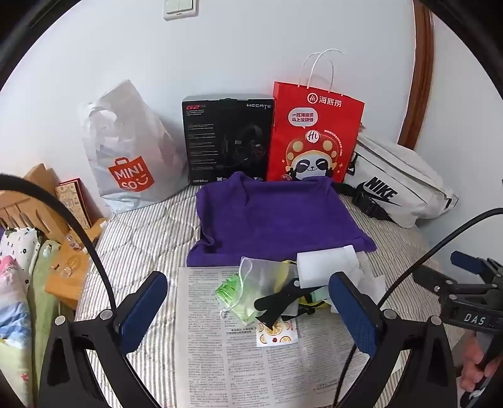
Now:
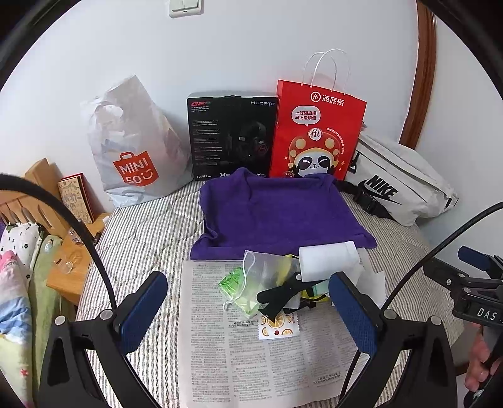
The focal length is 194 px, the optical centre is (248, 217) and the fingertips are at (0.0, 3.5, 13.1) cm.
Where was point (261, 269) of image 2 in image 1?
[258, 276]
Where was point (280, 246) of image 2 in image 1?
[277, 252]
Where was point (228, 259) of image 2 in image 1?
[225, 265]
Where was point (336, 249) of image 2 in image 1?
[335, 254]
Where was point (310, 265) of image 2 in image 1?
[308, 271]
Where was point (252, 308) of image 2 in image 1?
[250, 315]
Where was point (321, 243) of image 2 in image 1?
[319, 249]
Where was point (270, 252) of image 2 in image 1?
[267, 258]
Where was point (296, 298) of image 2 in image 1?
[295, 305]
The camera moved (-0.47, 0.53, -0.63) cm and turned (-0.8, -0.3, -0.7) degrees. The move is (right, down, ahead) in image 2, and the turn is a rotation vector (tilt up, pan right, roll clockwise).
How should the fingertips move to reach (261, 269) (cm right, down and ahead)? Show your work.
Same point in image 1: (258, 276)
Lens distortion: small
Without the rotation = (258, 276) rotated by (0.8, 0.3, 0.7) degrees = (258, 273)
Disparity in y = 273 - 269 = 4 px, too small to triangulate
Estimated depth ≈ 30.3 cm
Right of the camera ≈ 2.0 cm
Down from the camera ≈ 8.3 cm
From the fingertips = (right, down, depth) - fingertips = (2.0, 8.3, 30.3) - (0.0, 3.5, 13.1) = (2.0, 4.8, 17.2) cm
Between the fingers? no
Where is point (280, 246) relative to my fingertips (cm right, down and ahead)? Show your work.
Same point in image 1: (277, 252)
Lens distortion: small
Without the rotation = (277, 252) rotated by (0.8, 0.3, 0.7) degrees = (278, 250)
Disparity in y = 250 - 246 = 4 px, too small to triangulate
Estimated depth ≈ 33.6 cm
Right of the camera = (x - centre x) · depth / focal length = (280 - 248) · 33.6 / 194 = 5.5 cm
Down from the camera = (y - centre y) · depth / focal length = (246 - 217) · 33.6 / 194 = 5.0 cm
From the fingertips = (right, down, depth) - fingertips = (5.5, 5.0, 33.6) - (0.0, 3.5, 13.1) = (5.5, 1.5, 20.5) cm
Between the fingers? no
